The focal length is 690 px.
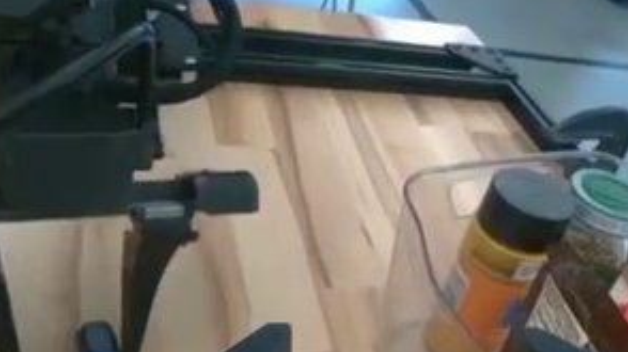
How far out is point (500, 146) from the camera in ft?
2.049

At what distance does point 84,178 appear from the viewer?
0.907ft

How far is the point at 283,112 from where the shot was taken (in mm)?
599

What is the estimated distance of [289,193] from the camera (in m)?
0.504

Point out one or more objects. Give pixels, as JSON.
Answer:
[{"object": "clear bin", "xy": [443, 306]}]

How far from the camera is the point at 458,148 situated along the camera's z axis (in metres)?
0.606

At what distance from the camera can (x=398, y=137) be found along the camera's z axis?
60.0 cm

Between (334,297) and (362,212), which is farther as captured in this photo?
(362,212)

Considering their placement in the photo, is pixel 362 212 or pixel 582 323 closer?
pixel 582 323

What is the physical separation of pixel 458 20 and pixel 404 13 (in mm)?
283

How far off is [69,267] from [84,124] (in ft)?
0.481

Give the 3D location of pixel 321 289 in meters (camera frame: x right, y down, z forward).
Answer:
(0.005, 0.071, 0.427)

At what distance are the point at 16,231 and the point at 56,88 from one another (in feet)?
0.614

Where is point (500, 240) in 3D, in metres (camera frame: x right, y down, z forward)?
(0.093, 0.032, 0.338)

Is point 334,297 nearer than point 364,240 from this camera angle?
Yes

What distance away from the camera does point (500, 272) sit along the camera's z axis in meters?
0.343

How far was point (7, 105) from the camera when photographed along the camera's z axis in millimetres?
262

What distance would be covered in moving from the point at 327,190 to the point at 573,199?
0.205 metres
